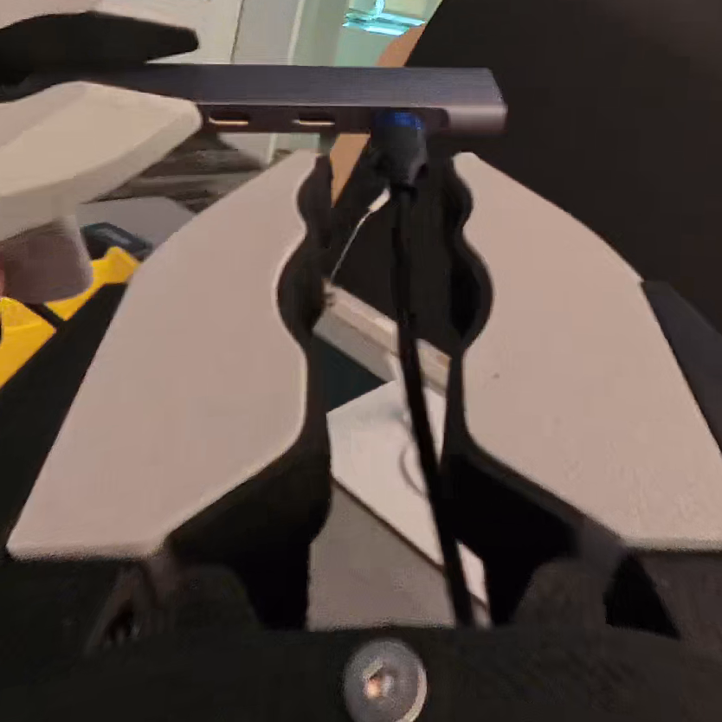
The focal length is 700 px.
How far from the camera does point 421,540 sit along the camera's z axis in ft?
1.740

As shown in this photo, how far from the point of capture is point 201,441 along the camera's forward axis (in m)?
0.078

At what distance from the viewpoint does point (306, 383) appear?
0.083m

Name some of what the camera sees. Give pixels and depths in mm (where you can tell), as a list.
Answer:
- cable [411, 359]
- hub [355, 92]: 142 mm

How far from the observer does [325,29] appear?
138.71 inches

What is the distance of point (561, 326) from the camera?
8.8 cm

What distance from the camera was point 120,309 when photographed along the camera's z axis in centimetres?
9.3

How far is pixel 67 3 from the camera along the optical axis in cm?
14.3

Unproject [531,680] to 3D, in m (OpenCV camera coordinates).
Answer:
(0.013, 0.022, 0.057)

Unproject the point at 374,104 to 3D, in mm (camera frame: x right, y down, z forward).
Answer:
(3, -55, 139)

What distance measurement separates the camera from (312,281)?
0.349ft
